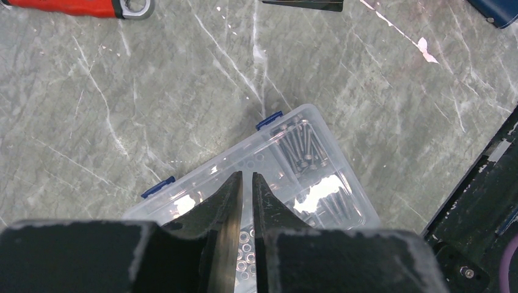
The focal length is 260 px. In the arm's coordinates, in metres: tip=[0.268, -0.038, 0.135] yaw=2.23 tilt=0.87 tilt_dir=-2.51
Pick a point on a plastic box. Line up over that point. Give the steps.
Plastic box: at (292, 152)
Going straight down, the gripper lands at: (248, 164)
Error right in the image ~ 0.042 m
Error up in the image ~ 0.012 m
Image right, in the arm's axes = (cos(yaw), sin(yaw)) = (cos(2.23), sin(2.23)) = (-0.612, 0.790)
Image up, in the arm's axes = (-sin(yaw), cos(yaw)) = (-0.790, -0.612)
Move = error right * image right + error up * image up = 0.042 * (-0.612, 0.790) + 0.012 * (-0.790, -0.612) = (-0.035, 0.026) m
Goal = tip + move = (0.268, -0.038) + (-0.035, 0.026) = (0.233, -0.012) m
Distance to move = sqrt((-0.035)**2 + 0.026**2) = 0.044 m
Already lined up (within 0.02 m)? 0.044 >= 0.02, so no
